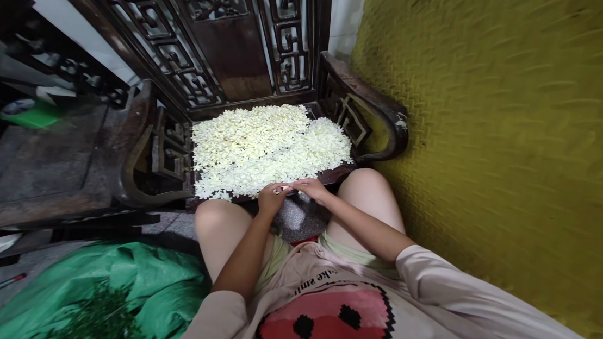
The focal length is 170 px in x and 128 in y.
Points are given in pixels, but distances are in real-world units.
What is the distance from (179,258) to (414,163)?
715 mm

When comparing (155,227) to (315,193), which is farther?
(155,227)

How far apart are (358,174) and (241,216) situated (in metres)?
0.331

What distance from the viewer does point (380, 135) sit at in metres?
0.532

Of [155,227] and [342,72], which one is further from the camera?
[155,227]

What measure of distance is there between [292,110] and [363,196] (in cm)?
52.4

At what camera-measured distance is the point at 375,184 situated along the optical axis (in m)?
0.432

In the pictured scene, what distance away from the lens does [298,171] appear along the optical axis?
56.6cm

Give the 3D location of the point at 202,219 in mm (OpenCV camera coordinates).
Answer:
(-226, 152, 380)

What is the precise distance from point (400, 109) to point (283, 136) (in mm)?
371

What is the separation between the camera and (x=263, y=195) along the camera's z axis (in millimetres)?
420

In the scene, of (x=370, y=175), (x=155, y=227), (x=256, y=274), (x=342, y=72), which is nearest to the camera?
(x=256, y=274)

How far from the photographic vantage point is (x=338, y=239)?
1.367 feet

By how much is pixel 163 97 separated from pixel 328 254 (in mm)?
782

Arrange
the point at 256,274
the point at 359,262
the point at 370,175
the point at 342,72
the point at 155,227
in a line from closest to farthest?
the point at 256,274 → the point at 359,262 → the point at 370,175 → the point at 342,72 → the point at 155,227

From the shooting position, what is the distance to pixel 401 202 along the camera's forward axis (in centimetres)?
49.3

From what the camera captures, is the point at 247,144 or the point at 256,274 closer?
the point at 256,274

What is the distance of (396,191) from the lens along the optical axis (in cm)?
50.1

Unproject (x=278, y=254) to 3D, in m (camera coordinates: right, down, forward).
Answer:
(-0.053, 0.256, 0.391)

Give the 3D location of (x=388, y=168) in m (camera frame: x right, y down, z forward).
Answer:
(0.249, -0.004, 0.506)

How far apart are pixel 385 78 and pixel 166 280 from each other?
874 millimetres

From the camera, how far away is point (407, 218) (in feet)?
1.587

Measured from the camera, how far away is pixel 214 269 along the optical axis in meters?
0.357
